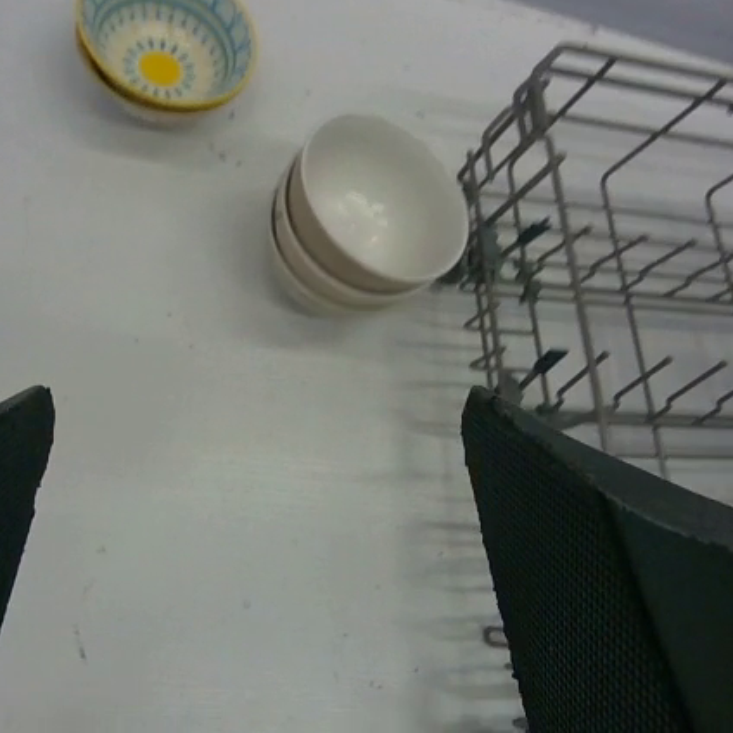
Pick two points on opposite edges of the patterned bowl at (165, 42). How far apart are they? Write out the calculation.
Actual size ≈ 12.2 cm
Opposite edges: (76, 33), (254, 33)
Size in the image = 254 - 76 = 178 px
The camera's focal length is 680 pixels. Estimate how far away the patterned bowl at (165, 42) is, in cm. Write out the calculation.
Distance from the camera = focal length · actual size / size in the image = 680 · 12.2 / 178 = 46.6 cm
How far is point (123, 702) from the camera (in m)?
0.371
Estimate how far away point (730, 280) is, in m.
0.587
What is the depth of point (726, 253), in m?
0.601
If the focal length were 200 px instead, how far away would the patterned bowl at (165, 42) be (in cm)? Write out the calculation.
Distance from the camera = focal length · actual size / size in the image = 200 · 12.2 / 178 = 13.7 cm
